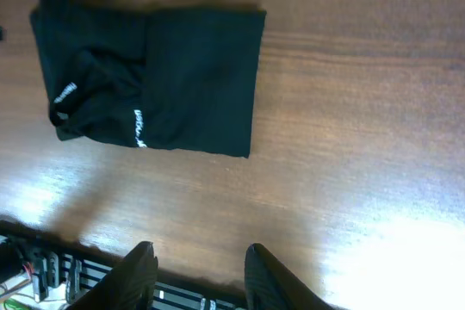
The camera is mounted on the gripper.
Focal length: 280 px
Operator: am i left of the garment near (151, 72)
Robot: no
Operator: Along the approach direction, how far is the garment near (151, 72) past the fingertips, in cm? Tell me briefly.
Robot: To be level with the garment near (151, 72), the gripper must still advance 28.0 cm.
